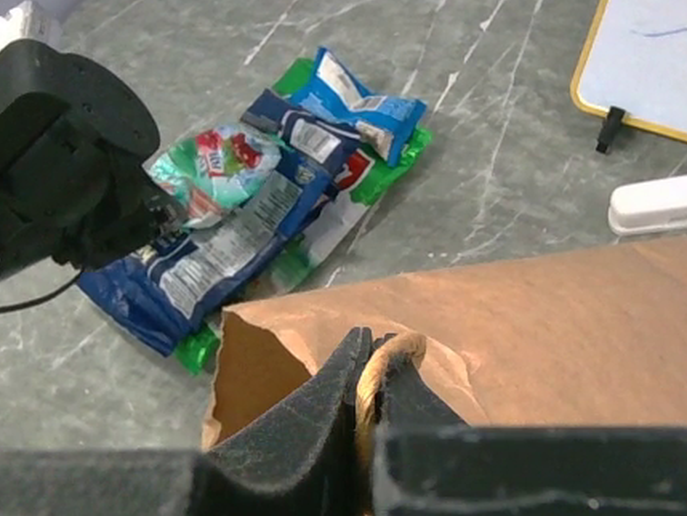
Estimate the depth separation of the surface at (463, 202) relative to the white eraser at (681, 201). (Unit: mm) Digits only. 95
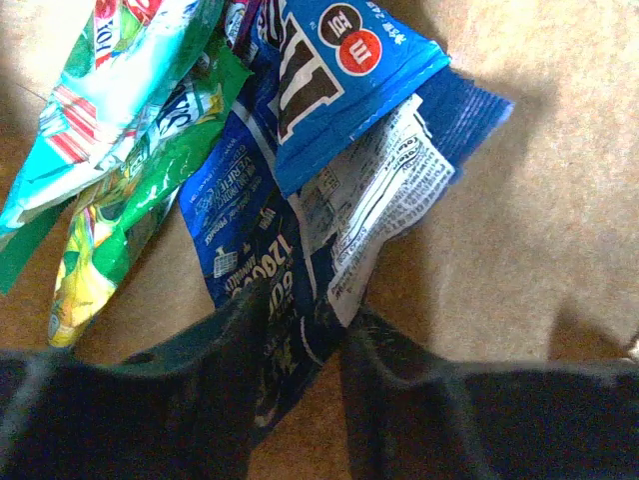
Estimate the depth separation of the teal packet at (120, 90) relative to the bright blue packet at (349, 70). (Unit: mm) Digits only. 30
